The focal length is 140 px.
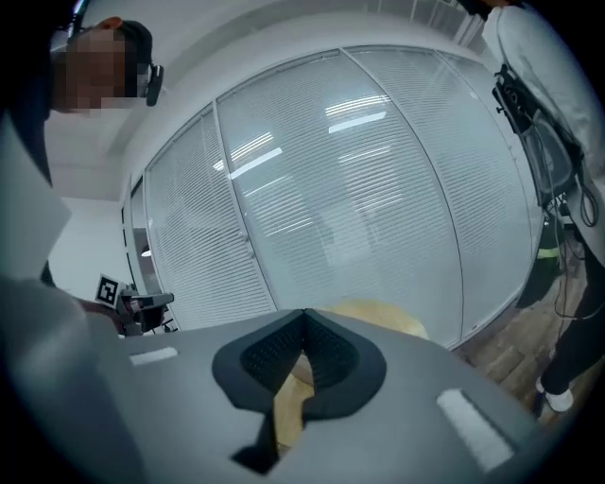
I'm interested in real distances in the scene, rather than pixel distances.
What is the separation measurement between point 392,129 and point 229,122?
1.05m

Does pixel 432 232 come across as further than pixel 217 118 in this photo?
No

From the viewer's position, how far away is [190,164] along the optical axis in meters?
0.85

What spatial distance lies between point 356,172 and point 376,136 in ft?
0.81

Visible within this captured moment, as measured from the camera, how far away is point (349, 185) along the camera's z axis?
2.142 feet

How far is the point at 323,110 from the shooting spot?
64.8cm

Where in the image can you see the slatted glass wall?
[379,189]

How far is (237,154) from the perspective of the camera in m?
0.76

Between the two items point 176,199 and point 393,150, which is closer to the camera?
point 393,150

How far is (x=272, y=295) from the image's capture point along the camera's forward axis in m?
0.77

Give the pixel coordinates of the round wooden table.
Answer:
(384, 314)

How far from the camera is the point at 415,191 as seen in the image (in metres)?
0.59

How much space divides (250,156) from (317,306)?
3.095 feet

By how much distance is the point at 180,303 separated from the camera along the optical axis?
95.7cm

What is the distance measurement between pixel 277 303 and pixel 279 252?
0.30m

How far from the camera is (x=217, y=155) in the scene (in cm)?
78.8

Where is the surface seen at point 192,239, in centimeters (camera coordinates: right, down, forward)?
(-79.4, -0.4, 86.7)

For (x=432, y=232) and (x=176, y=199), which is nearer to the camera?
(x=432, y=232)

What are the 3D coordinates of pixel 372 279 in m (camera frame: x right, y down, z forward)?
(0.349, 0.197, 0.658)
